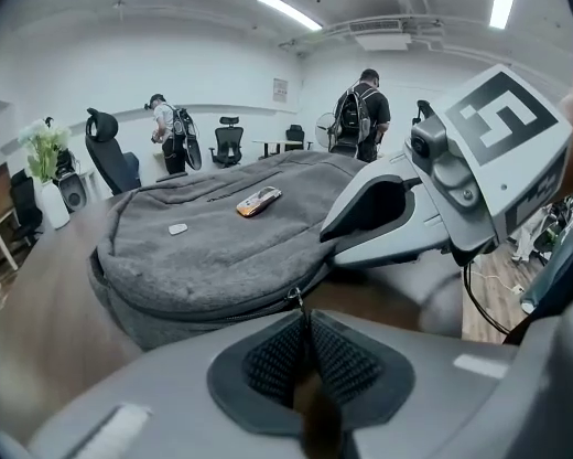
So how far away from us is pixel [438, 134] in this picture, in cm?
approximately 7.6 centimetres
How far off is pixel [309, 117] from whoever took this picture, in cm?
approximately 355.4 centimetres
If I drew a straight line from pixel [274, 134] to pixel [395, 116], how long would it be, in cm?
approximately 258.6 centimetres
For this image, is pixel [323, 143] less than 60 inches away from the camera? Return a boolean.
false
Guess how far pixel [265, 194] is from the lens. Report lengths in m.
approximately 0.273 metres
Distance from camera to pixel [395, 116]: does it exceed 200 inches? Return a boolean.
false
